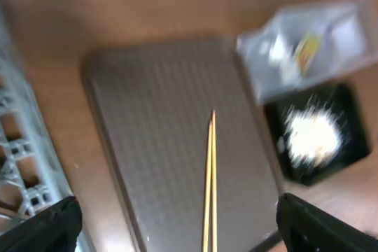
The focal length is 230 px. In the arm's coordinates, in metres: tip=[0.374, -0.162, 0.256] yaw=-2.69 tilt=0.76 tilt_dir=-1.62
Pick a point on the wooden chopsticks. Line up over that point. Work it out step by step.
Wooden chopsticks: pixel (211, 183)
Spot straight below the gripper: (100, 180)
Error right in the image ≈ 0.187 m
Error up in the image ≈ -0.004 m
Image right, in the arm's axes = (cos(yaw), sin(yaw)) = (cos(-2.69), sin(-2.69)) = (-0.900, -0.436)
Image up, in the arm's axes = (-sin(yaw), cos(yaw)) = (0.436, -0.900)
Move = error right * image right + error up * image up = 0.187 * (-0.900, -0.436) + (-0.004) * (0.436, -0.900) = (-0.170, -0.078) m
New position = tip + move = (0.374, -0.162) + (-0.170, -0.078) = (0.204, -0.240) m
Distance to move = sqrt((-0.170)^2 + (-0.078)^2) = 0.187 m
Lined up already (within 0.02 m)? 0.187 >= 0.02, so no
